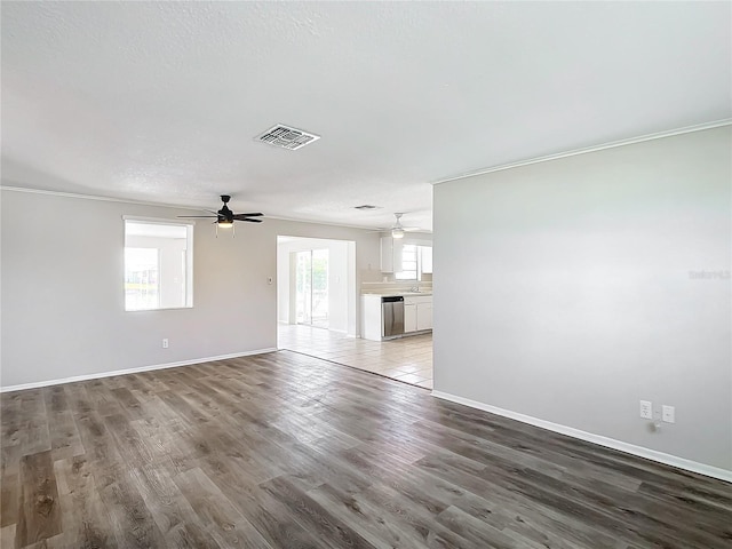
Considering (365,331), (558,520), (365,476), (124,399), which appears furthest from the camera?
(365,331)

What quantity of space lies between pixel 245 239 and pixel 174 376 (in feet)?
8.28

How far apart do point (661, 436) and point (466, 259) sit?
2199 mm

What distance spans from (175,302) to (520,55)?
10.4 meters

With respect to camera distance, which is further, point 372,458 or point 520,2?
point 372,458

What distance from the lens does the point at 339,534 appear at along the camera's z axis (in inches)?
80.1

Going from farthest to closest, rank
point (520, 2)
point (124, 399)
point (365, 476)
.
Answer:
1. point (124, 399)
2. point (365, 476)
3. point (520, 2)

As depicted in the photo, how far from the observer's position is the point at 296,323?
36.2ft

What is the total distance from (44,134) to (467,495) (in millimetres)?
3979

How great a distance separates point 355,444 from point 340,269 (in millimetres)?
6264

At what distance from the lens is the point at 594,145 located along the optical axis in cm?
310

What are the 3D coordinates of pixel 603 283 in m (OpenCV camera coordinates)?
(2.00, 0.07, 3.13)

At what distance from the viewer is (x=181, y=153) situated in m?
3.30

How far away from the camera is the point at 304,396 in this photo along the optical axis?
436 cm

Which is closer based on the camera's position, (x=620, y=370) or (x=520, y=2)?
(x=520, y=2)

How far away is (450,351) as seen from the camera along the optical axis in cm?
421

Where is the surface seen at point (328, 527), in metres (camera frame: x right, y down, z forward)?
(-0.21, 1.42, 2.09)

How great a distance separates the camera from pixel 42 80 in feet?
6.66

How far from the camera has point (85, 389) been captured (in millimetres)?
4605

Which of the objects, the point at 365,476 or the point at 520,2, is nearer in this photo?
the point at 520,2

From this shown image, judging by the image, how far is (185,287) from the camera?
6141 mm

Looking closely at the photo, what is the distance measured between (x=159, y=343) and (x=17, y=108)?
158 inches

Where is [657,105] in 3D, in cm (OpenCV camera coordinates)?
(186, -108, 238)
